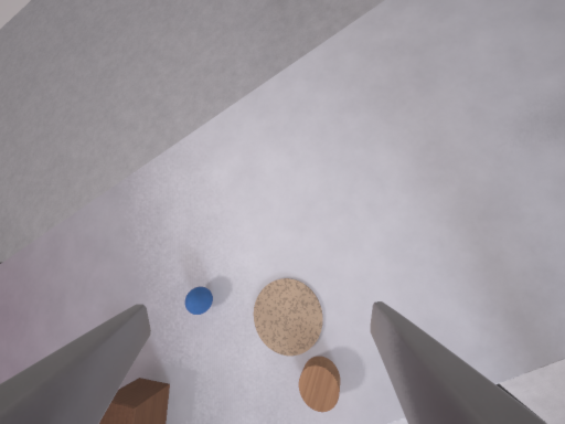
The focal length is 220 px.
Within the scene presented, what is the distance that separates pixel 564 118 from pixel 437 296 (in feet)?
0.87

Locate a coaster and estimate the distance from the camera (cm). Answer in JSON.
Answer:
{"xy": [288, 317], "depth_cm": 31.0}

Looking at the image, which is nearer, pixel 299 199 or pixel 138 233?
pixel 299 199

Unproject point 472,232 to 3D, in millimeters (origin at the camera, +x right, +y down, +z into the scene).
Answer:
(233, 25, 272)

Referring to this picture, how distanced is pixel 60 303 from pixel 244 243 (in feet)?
1.35

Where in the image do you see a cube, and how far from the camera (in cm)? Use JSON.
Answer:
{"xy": [139, 403], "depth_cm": 29.5}

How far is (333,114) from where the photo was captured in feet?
1.17

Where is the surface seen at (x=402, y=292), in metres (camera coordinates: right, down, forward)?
(0.151, 0.101, 0.281)

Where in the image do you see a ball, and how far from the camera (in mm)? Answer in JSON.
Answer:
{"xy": [199, 300], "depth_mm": 319}

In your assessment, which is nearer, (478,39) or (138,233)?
(478,39)

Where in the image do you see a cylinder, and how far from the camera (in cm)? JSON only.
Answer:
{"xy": [320, 383], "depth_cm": 26.0}

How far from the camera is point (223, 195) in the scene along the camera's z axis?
0.39 metres

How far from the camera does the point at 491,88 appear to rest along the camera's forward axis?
0.30 meters

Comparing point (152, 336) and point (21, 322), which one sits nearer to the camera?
point (152, 336)

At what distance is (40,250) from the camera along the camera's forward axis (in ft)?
1.62

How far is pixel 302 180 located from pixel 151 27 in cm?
259.0

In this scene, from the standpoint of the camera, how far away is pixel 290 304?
31.2 cm

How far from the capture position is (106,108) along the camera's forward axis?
6.350 feet

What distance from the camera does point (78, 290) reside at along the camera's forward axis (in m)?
0.44

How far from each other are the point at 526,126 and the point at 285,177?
316 millimetres

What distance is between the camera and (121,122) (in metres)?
1.84
